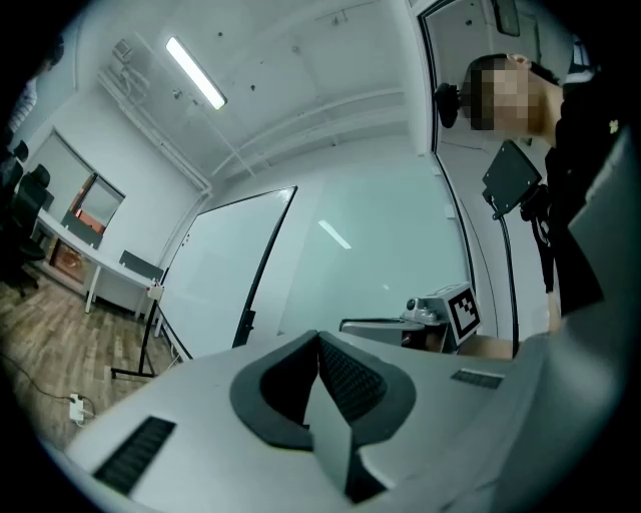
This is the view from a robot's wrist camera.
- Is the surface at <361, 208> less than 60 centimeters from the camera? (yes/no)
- No.
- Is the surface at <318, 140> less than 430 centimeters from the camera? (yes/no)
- Yes.
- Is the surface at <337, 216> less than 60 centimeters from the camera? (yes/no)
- No.
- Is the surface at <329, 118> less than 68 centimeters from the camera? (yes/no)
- No.
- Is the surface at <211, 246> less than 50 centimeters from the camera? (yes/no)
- No.
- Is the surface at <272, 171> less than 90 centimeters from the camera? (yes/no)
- No.
